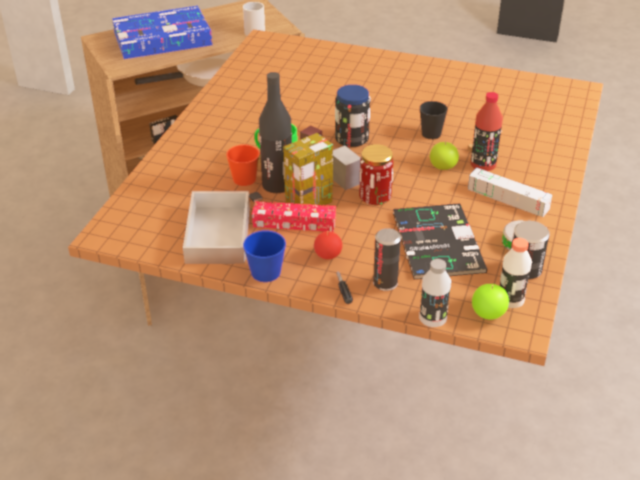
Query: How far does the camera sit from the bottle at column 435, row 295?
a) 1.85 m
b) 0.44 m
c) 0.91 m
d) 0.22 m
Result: a) 1.85 m
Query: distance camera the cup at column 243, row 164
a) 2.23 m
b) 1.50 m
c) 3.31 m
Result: a) 2.23 m
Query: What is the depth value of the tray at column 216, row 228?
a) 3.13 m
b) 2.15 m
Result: b) 2.15 m
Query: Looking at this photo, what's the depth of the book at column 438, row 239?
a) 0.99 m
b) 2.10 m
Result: b) 2.10 m
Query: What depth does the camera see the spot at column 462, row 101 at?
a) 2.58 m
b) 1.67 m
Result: a) 2.58 m
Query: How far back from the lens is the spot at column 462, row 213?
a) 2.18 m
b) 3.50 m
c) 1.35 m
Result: a) 2.18 m
